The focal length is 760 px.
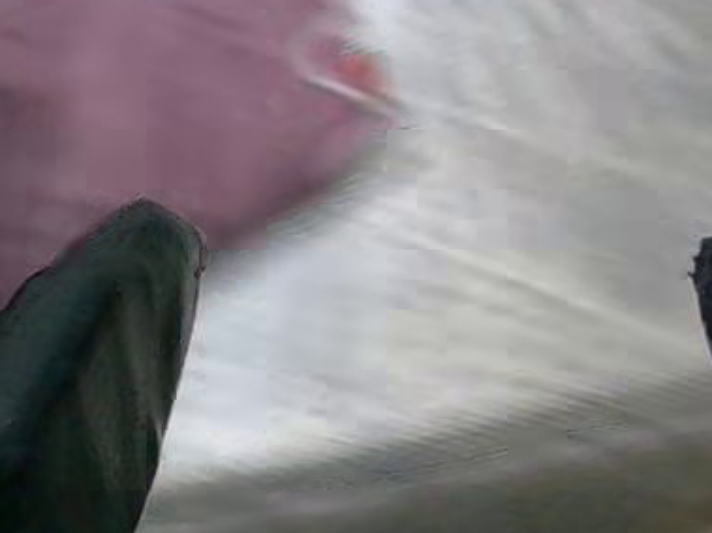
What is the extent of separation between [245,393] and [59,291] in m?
0.243

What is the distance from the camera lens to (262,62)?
407mm

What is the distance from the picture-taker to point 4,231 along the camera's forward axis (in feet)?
0.975

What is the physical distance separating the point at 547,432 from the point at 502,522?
36 millimetres

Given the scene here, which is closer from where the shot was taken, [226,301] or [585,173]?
[226,301]

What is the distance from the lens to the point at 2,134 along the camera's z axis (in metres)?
0.309

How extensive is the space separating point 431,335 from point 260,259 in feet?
0.299

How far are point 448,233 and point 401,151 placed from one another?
7.2 centimetres

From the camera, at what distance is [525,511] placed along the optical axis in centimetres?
28.4

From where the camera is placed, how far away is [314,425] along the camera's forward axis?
29.9 cm

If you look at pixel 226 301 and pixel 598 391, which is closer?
pixel 598 391

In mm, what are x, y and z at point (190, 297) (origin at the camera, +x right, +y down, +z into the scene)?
(-22, 4, 102)

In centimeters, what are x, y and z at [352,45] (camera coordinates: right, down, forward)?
(-0.2, -13.3, 45.2)

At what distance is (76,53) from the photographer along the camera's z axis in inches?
14.48

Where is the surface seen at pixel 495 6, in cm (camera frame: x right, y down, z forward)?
(10.2, -19.1, 54.4)

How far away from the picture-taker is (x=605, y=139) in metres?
0.413

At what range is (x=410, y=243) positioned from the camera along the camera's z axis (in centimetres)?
36.6

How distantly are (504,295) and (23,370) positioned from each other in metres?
0.287

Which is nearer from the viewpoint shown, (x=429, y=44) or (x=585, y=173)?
(x=585, y=173)

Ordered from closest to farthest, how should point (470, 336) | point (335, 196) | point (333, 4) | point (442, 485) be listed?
point (442, 485) → point (470, 336) → point (335, 196) → point (333, 4)

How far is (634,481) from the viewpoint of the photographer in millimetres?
284

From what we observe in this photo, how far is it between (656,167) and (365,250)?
161mm

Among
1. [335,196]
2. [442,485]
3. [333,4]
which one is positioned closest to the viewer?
[442,485]
